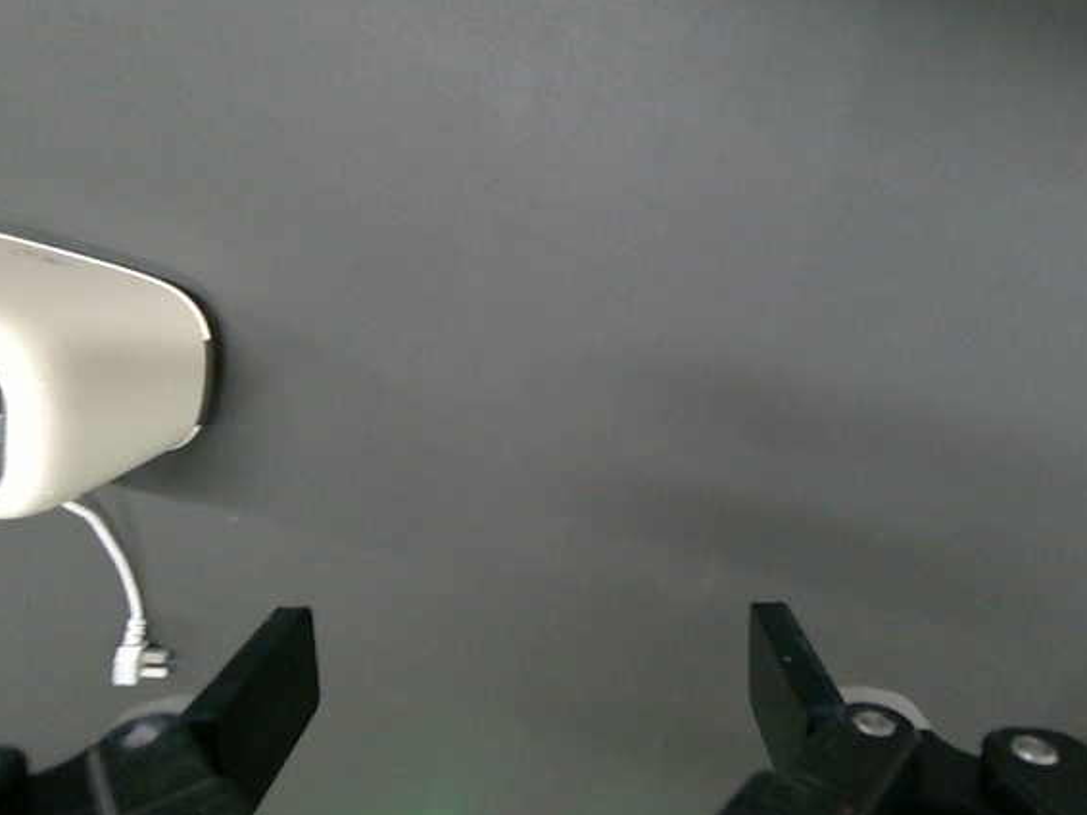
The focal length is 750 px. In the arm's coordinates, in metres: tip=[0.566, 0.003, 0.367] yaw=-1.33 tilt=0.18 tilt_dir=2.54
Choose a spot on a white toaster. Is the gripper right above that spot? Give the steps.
White toaster: at (70, 373)
Going straight down, the gripper lands at: (639, 349)
Offset right in the picture ≈ -0.318 m
Offset up in the picture ≈ 0.011 m, after correcting for the viewing angle (in raw pixels, the point is below the landing spot)
Picture right, in the arm's axes = (cos(yaw), sin(yaw)) = (cos(-1.33), sin(-1.33)) = (0.238, -0.971)
Picture up, in the arm's axes = (-sin(yaw), cos(yaw)) = (0.971, 0.238)
Move = offset right * picture right + offset up * picture up = -0.318 * (0.238, -0.971) + 0.011 * (0.971, 0.238) = (-0.065, 0.311) m
Target = tip + move = (0.566, 0.003) + (-0.065, 0.311) = (0.501, 0.314) m
Length of the move = sqrt((-0.065)^2 + 0.311^2) = 0.318 m
Lined up (within 0.02 m)? 0.318 >= 0.02, so no
